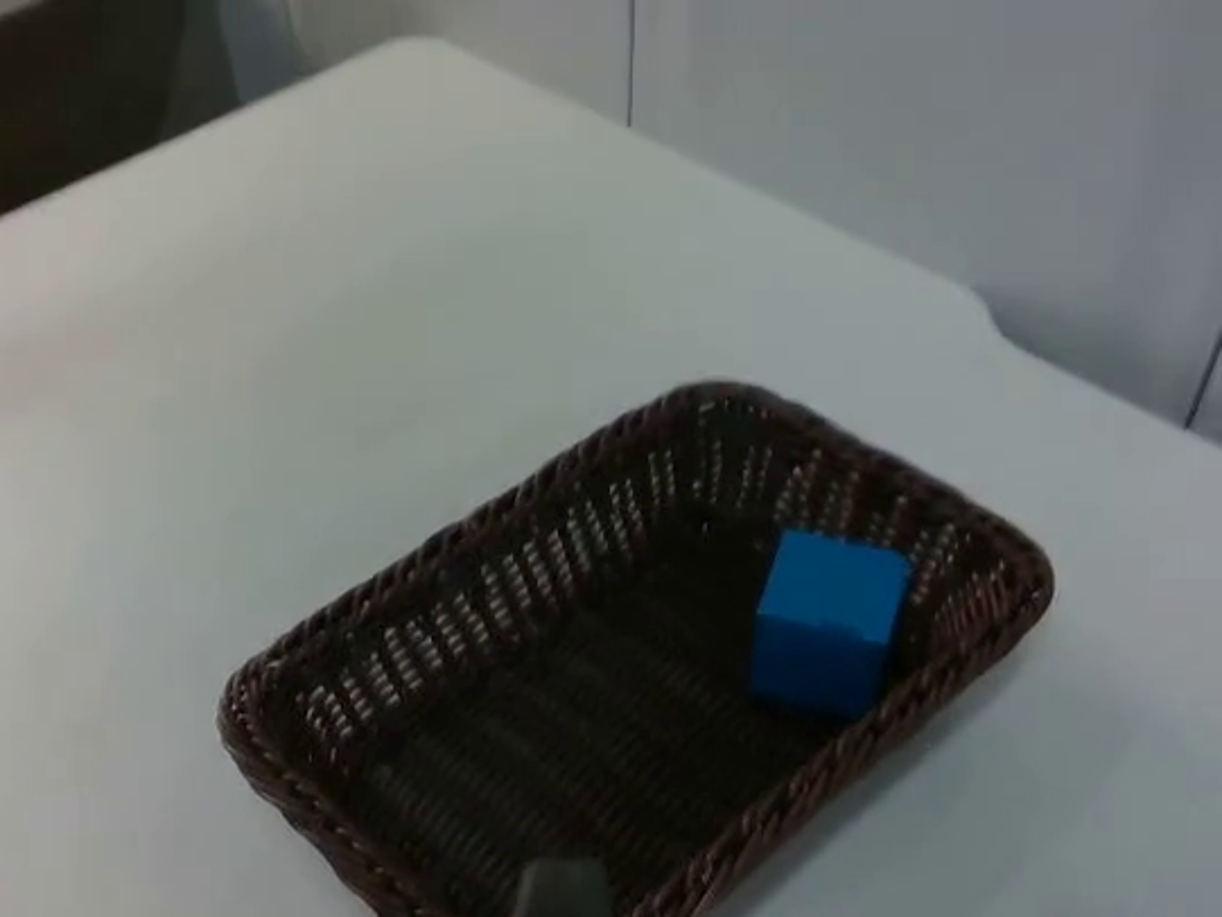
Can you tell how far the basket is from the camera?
The basket sits about 55.9 centimetres away.
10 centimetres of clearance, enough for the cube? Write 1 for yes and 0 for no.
1
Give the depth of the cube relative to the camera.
54.0 centimetres or so.
